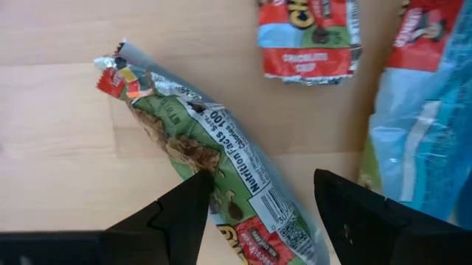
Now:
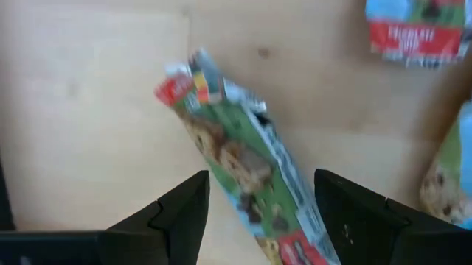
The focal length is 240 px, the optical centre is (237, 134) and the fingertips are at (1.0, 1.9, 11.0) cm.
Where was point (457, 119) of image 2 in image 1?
[368, 131]
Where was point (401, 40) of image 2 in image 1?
[296, 64]
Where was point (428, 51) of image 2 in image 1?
[325, 71]
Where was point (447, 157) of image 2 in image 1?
[366, 165]
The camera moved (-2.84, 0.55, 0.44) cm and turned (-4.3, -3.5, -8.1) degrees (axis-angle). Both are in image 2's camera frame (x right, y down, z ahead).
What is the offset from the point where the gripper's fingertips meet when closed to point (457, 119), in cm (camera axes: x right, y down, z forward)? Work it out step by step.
In image 1: (368, 131)
Lens distortion: small
Corrected for the turn = (368, 131) rotated by (4.3, 3.5, 8.1) degrees = (388, 133)
Shift in x = 388 - 457 = -69 px
Pixels from centre = 388 - 237 = 151 px
Depth = (focal length * move right - pixels from centre * move ahead) / shift = (240 * (-2.84) - 151 * 0.44) / (-69) = (-681.6 - 66.44) / (-69) = -748.04 / (-69) = 10.8 cm
Right of the camera = (x - centre x) * depth / focal length = (457 - 237) * 10.8 / 240 = 9.9 cm
Down from the camera = (y - centre y) * depth / focal length = (119 - 134) * 10.8 / 240 = -0.7 cm
From the fingertips = (right, down, depth) - fingertips = (9.9, -0.7, 10.8) - (1.0, 1.9, 11.0) = (8.9, -2.6, -0.2) cm
Between the fingers? no
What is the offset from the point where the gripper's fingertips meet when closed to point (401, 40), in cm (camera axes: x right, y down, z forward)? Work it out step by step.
In image 1: (296, 64)
Lens distortion: small
Corrected for the turn = (296, 64) rotated by (4.3, 3.5, 8.1) degrees = (324, 53)
Shift in x = 324 - 401 = -77 px
Pixels from centre = 324 - 237 = 87 px
Depth = (focal length * move right - pixels from centre * move ahead) / shift = (240 * (-2.84) - 87 * 0.44) / (-77) = (-681.6 - 38.28) / (-77) = -719.88 / (-77) = 9.3 cm
Right of the camera = (x - centre x) * depth / focal length = (401 - 237) * 9.3 / 240 = 6.4 cm
Down from the camera = (y - centre y) * depth / focal length = (40 - 134) * 9.3 / 240 = -3.6 cm
From the fingertips = (right, down, depth) - fingertips = (6.4, -3.6, 9.3) - (1.0, 1.9, 11.0) = (5.4, -5.5, -1.7) cm
Between the fingers? no
